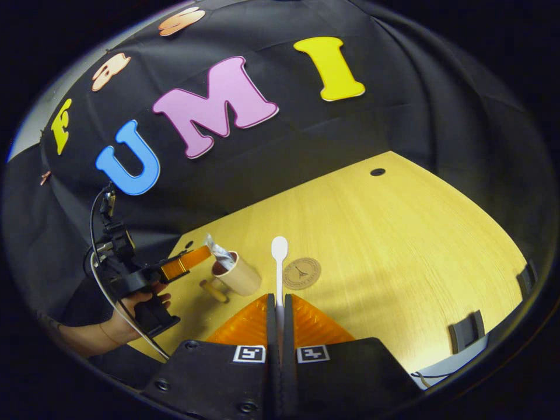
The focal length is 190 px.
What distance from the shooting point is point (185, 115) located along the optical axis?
20.09 inches

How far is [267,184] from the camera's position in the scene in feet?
2.448

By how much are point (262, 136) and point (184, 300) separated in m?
0.686

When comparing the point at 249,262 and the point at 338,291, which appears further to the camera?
the point at 249,262

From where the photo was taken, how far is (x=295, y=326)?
0.299 ft

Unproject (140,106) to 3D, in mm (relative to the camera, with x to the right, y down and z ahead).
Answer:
(-505, -444, 441)

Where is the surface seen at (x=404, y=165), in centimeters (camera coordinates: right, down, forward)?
(43.1, -17.8, 52.8)

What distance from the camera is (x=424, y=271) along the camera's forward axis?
239 millimetres

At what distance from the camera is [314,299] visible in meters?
0.313

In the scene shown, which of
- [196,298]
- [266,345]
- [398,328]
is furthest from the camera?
[196,298]

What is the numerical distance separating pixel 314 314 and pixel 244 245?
494mm

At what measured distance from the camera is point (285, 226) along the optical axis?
569 millimetres

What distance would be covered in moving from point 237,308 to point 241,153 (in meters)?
0.565

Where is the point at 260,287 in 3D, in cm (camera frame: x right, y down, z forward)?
(-4.4, 20.2, 39.9)

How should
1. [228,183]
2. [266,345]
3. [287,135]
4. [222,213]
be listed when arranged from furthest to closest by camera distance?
[222,213] → [228,183] → [287,135] → [266,345]

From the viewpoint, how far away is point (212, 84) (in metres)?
0.450

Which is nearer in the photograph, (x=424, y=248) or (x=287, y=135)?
(x=424, y=248)

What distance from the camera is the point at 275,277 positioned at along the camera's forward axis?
0.408 metres

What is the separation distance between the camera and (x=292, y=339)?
3.04 inches

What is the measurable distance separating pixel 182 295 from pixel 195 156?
22.40 inches

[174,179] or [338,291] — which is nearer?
[338,291]

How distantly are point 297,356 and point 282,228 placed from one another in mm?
506

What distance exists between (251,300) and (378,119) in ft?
2.601
